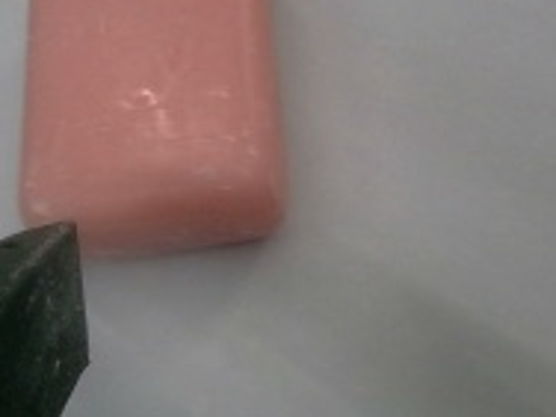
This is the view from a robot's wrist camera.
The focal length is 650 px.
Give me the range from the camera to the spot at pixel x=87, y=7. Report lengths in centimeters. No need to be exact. 14 centimeters
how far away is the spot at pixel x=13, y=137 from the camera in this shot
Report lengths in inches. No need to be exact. 6 inches
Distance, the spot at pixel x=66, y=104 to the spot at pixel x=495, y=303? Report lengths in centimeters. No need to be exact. 10 centimeters
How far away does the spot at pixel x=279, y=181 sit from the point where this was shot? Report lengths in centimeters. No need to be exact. 12 centimeters
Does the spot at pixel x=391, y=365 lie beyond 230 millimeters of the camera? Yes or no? no
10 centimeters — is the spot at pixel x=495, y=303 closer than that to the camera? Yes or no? no
